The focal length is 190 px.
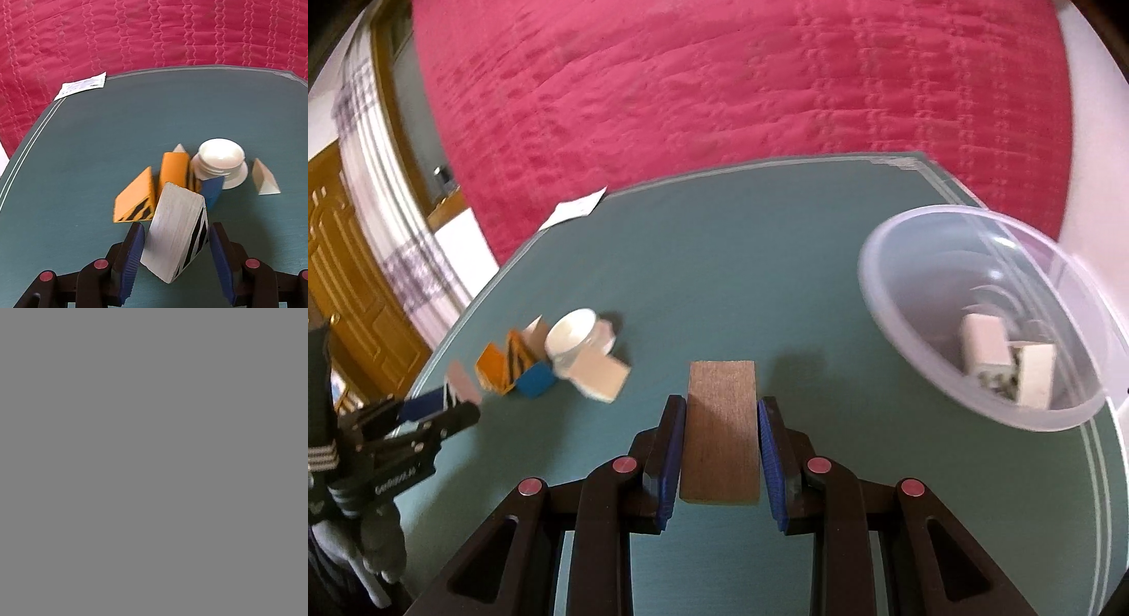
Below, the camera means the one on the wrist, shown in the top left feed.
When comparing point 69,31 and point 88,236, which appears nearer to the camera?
point 88,236

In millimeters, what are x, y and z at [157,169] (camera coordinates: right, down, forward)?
(4, 18, 223)

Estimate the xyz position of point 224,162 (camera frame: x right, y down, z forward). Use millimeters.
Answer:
(71, 8, 187)

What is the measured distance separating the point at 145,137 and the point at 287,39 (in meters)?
0.664

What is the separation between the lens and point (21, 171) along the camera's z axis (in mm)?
261

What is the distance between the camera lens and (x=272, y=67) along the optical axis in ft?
1.843

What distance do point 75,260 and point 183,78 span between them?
0.446 m

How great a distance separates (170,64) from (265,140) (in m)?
0.433

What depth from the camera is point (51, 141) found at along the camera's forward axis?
311 mm

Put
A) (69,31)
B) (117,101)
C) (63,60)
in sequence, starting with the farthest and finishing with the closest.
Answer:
(63,60), (69,31), (117,101)

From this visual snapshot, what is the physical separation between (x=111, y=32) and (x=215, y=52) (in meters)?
0.335

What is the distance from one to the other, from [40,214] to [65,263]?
3.00 inches

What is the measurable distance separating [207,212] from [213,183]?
0.091 ft

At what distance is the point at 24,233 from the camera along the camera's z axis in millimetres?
174

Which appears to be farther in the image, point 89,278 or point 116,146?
point 116,146

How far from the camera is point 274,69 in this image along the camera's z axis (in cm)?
56.0

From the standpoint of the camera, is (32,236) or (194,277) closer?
(194,277)

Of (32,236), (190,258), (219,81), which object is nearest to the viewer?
(190,258)

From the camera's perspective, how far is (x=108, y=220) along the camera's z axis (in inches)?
6.99

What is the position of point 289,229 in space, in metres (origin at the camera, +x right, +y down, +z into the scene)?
(0.127, 0.069, 0.139)

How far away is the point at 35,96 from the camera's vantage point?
0.584 meters

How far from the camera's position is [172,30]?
505 millimetres

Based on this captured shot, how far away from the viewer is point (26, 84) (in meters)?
0.553
